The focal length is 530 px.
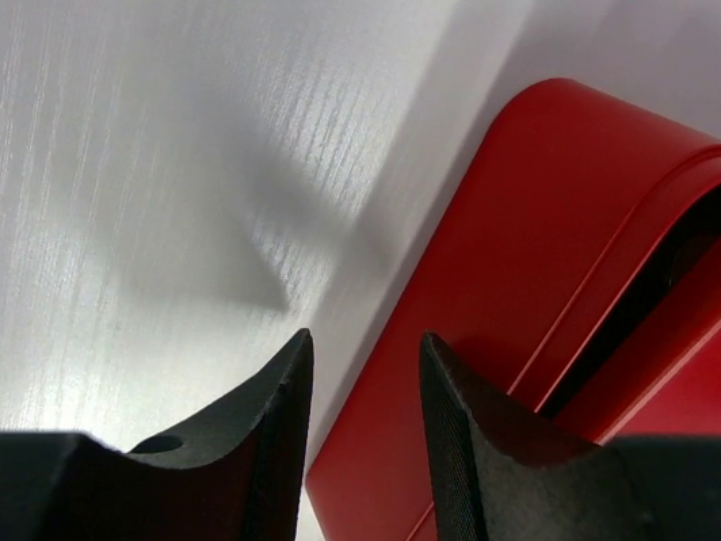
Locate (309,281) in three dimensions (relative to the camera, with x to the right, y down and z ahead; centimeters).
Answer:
(-1.4, 0.3, 15.4)

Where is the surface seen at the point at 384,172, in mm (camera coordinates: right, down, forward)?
(6, -26, 144)

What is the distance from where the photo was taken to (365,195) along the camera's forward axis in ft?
0.477

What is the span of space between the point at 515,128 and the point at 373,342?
8.2cm

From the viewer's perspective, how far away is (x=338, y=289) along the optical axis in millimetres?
160

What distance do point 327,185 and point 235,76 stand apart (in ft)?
0.117

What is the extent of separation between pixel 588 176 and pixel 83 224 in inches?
4.53

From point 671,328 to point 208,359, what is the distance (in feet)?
0.397

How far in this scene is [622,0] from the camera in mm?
144

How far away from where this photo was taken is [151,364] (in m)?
0.147

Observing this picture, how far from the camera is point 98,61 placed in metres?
0.103

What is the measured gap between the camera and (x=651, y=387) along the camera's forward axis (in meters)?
0.119

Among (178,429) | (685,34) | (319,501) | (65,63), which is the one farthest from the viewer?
(319,501)

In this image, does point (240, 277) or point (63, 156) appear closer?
point (63, 156)

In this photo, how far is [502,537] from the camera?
61 millimetres

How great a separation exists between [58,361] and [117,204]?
0.046 meters

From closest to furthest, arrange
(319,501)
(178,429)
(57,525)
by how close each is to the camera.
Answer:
(57,525)
(178,429)
(319,501)

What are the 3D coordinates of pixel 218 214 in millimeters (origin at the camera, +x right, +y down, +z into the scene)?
(-35, -14, 131)

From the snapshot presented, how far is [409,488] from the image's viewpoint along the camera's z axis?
15.2 cm

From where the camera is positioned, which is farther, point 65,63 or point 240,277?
point 240,277

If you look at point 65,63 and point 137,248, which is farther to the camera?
point 137,248

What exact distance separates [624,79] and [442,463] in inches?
5.12

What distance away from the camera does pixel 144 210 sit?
123 millimetres
